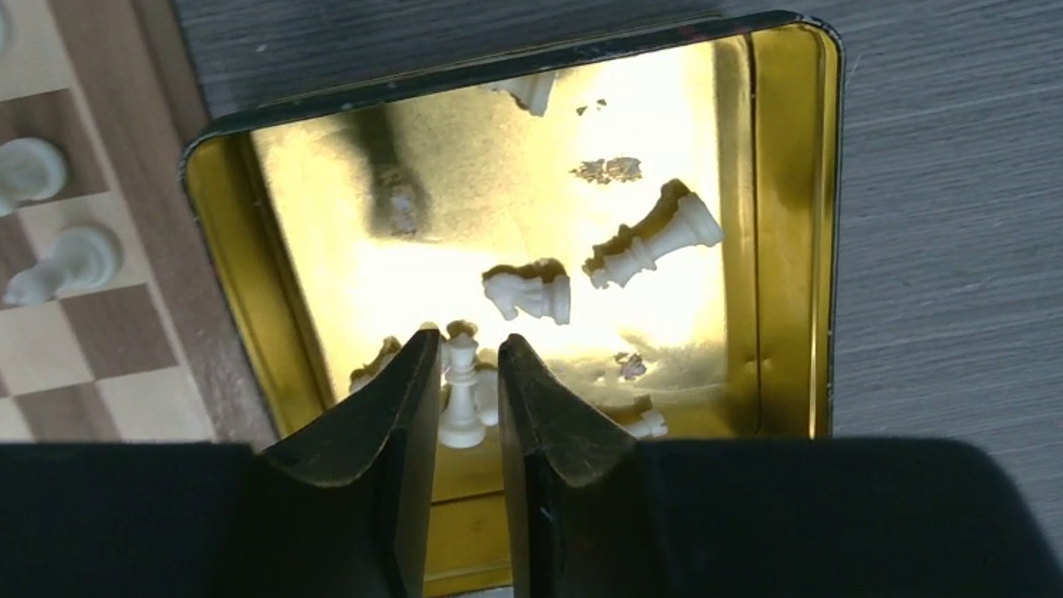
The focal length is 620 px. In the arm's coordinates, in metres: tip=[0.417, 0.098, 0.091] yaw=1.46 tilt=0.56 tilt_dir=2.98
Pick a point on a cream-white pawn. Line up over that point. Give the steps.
Cream-white pawn: at (10, 175)
Spot straight below the gripper: (461, 257)
Offset right in the image: about -0.122 m
Offset up in the image: about 0.038 m
Image right, in the arm's axes = (cos(yaw), sin(yaw)) = (cos(1.46), sin(1.46)) = (0.111, 0.994)
Image up, in the arm's axes = (-sin(yaw), cos(yaw)) = (-0.994, 0.111)
Move = offset right * image right + offset up * image up = -0.122 * (0.111, 0.994) + 0.038 * (-0.994, 0.111) = (-0.051, -0.117) m
Target = tip + move = (0.417, 0.098) + (-0.051, -0.117) = (0.366, -0.019) m
Length of the move = sqrt((-0.051)^2 + (-0.117)^2) = 0.128 m
Lined up already (within 0.02 m)? 0.128 >= 0.02, so no
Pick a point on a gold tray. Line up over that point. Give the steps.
Gold tray: at (706, 96)
Spot straight below the gripper: (461, 257)
Offset right in the image: about 0.081 m
Offset up in the image: about 0.055 m
Image right, in the arm's axes = (cos(yaw), sin(yaw)) = (cos(1.46), sin(1.46)) = (0.111, 0.994)
Image up, in the arm's axes = (-sin(yaw), cos(yaw)) = (-0.994, 0.111)
Move = offset right * image right + offset up * image up = 0.081 * (0.111, 0.994) + 0.055 * (-0.994, 0.111) = (-0.046, 0.087) m
Target = tip + move = (0.417, 0.098) + (-0.046, 0.087) = (0.371, 0.185) m
Length of the move = sqrt((-0.046)^2 + 0.087^2) = 0.098 m
Lined up already (within 0.02 m)? 0.098 >= 0.02, so no
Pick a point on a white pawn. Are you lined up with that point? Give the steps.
White pawn: at (82, 263)
Spot straight below the gripper: (461, 257)
Offset right in the image: about -0.113 m
Offset up in the image: about 0.010 m
Image right, in the arm's axes = (cos(yaw), sin(yaw)) = (cos(1.46), sin(1.46)) = (0.111, 0.994)
Image up, in the arm's axes = (-sin(yaw), cos(yaw)) = (-0.994, 0.111)
Move = offset right * image right + offset up * image up = -0.113 * (0.111, 0.994) + 0.010 * (-0.994, 0.111) = (-0.022, -0.111) m
Target = tip + move = (0.417, 0.098) + (-0.022, -0.111) = (0.395, -0.013) m
Length of the move = sqrt((-0.022)^2 + (-0.111)^2) = 0.113 m
Lined up (within 0.02 m)? 0.113 >= 0.02, so no
